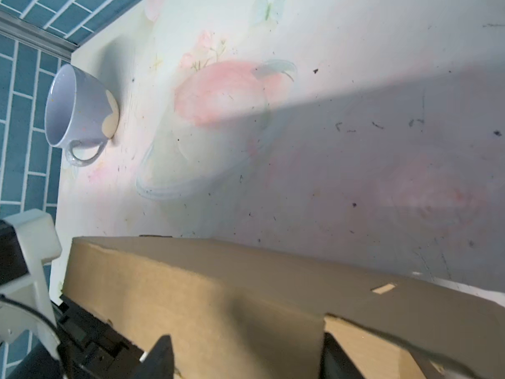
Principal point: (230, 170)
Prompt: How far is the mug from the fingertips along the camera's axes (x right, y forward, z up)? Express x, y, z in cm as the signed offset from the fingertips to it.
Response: (-22.8, 31.1, 15.2)

